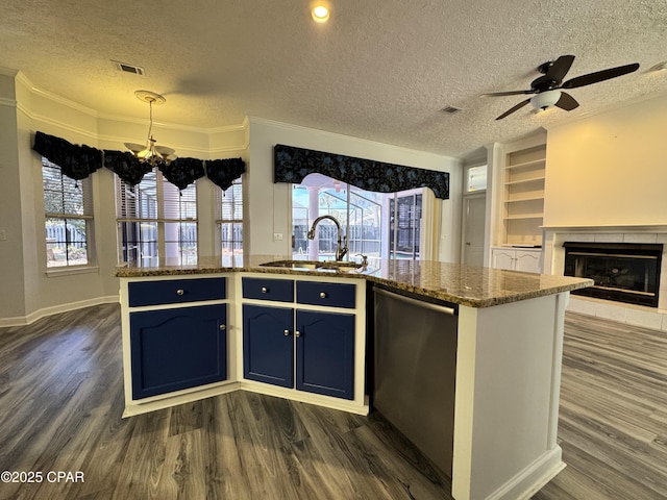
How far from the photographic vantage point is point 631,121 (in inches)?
145

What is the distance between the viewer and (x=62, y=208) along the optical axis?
397cm

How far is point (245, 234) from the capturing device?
473cm

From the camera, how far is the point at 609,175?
3873 millimetres

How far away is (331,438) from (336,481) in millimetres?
278

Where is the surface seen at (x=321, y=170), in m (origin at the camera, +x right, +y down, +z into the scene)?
(-0.20, -1.31, 4.71)

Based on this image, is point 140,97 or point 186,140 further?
point 186,140

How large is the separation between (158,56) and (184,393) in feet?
10.1

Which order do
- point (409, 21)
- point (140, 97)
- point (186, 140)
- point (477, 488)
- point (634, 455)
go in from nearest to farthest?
1. point (477, 488)
2. point (634, 455)
3. point (409, 21)
4. point (140, 97)
5. point (186, 140)

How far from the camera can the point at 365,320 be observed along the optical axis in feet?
5.54

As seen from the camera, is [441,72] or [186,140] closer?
[441,72]

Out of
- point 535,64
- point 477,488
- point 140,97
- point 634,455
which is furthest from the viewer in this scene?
point 140,97

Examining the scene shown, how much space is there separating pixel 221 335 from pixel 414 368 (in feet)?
4.17

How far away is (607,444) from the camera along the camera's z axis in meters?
1.55

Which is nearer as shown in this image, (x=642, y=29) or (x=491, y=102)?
(x=642, y=29)

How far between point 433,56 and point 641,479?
3.32m

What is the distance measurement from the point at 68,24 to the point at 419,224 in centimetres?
581

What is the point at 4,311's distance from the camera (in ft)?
11.0

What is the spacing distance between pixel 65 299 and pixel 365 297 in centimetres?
460

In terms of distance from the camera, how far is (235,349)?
1993 millimetres

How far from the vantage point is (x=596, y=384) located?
2150 millimetres

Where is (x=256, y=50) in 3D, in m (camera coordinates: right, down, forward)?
(-0.73, -1.90, 2.72)

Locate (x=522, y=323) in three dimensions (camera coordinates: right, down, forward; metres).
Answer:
(0.79, 0.31, 1.19)
